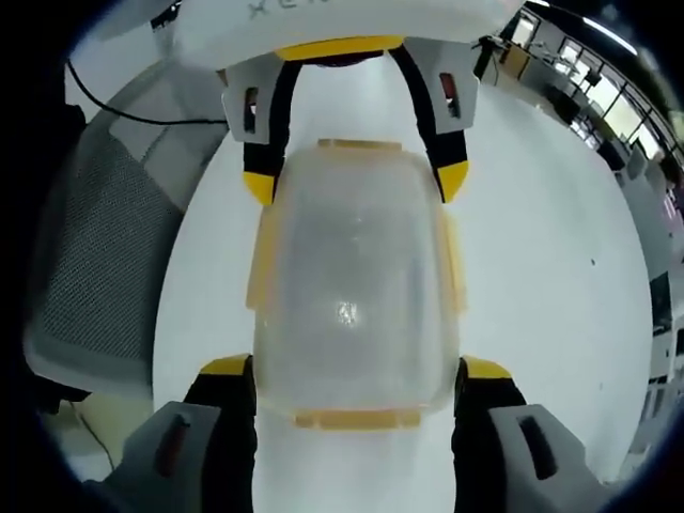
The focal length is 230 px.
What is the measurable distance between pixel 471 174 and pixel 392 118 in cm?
13.5

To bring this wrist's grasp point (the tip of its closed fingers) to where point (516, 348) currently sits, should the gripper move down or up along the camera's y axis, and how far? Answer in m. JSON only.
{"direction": "down", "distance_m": 0.033}

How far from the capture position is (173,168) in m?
0.208

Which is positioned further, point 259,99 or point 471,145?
point 471,145

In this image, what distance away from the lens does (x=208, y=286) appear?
183 millimetres

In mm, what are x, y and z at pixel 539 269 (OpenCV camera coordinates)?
(222, 11, 199)

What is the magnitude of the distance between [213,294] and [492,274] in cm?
27.0

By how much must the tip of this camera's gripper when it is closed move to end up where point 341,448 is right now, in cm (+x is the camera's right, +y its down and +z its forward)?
(-1.9, 9.9, 1.1)

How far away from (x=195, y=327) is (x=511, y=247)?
33.6 centimetres

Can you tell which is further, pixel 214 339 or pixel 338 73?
pixel 338 73

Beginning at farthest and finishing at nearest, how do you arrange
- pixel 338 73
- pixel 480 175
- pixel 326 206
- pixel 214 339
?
pixel 338 73 → pixel 480 175 → pixel 214 339 → pixel 326 206

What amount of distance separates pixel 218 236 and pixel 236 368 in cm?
16.1

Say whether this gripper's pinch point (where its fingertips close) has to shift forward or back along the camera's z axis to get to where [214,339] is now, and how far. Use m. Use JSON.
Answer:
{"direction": "forward", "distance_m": 0.039}

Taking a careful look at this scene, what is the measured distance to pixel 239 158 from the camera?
9.39 inches

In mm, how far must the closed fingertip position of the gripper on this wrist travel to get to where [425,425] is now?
101

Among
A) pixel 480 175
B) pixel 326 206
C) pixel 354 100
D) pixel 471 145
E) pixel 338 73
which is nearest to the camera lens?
pixel 326 206

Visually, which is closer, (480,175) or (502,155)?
(480,175)

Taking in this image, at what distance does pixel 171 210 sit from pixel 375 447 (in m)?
0.340

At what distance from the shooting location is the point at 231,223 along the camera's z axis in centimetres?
20.6

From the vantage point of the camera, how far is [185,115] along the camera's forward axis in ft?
0.649

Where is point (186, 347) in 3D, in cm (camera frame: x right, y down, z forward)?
(-15.5, 8.3, 16.1)

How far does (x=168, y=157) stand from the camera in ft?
0.640

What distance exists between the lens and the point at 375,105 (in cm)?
28.3

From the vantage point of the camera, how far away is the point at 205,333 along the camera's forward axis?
0.168m

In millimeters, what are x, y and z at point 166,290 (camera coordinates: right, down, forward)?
(-194, 31, 179)

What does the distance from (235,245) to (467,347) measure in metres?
0.234

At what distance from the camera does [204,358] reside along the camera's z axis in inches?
6.28
